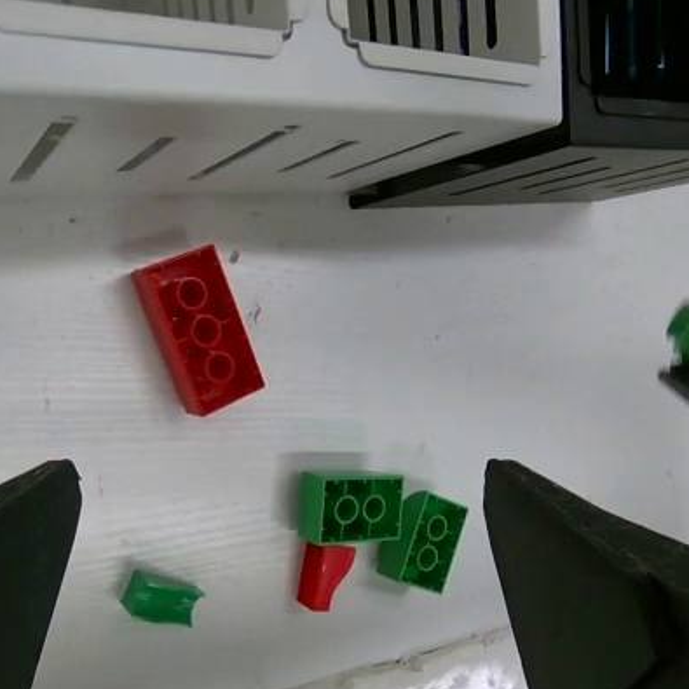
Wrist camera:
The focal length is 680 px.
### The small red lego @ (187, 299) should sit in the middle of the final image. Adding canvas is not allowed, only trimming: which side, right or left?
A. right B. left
A. right

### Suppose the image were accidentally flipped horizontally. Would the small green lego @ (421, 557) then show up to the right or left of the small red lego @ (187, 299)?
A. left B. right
A. left

